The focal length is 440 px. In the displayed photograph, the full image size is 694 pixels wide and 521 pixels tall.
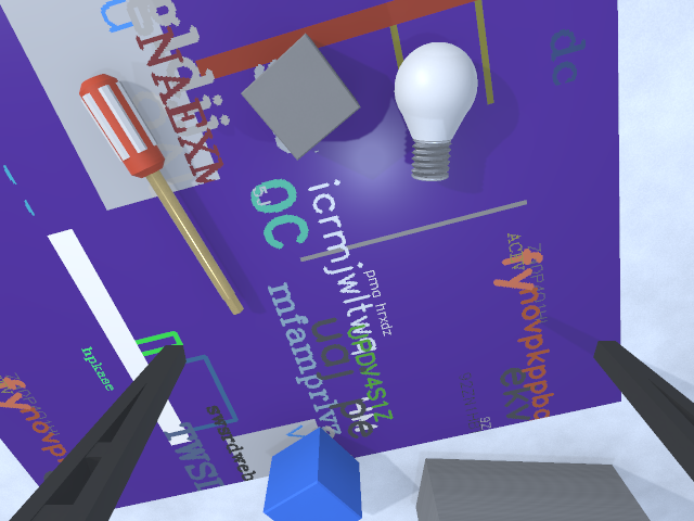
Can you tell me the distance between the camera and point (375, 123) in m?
0.202

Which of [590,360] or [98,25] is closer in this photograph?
[98,25]

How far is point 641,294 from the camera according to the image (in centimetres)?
24.3

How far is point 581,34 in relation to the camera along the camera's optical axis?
7.42 inches

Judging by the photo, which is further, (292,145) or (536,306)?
(536,306)

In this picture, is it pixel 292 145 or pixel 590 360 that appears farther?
pixel 590 360

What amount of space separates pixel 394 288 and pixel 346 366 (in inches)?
2.28

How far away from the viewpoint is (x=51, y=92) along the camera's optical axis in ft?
0.635

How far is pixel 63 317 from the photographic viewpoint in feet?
0.789

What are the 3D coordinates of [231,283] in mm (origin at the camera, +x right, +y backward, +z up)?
(-62, -234, -13)

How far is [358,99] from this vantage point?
0.197m

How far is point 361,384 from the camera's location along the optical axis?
264 mm

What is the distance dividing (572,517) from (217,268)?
9.84 inches

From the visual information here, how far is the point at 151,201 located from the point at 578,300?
23.2 cm

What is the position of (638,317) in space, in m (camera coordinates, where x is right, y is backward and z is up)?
(0.166, -0.249, -0.032)

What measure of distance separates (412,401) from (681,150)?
0.194 metres

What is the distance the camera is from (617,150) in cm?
20.9

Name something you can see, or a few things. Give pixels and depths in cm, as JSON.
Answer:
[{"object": "screwdriver", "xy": [146, 163], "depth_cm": 19.1}, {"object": "block", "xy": [300, 98], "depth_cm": 16.6}, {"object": "bulb", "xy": [435, 103], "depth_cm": 16.8}]
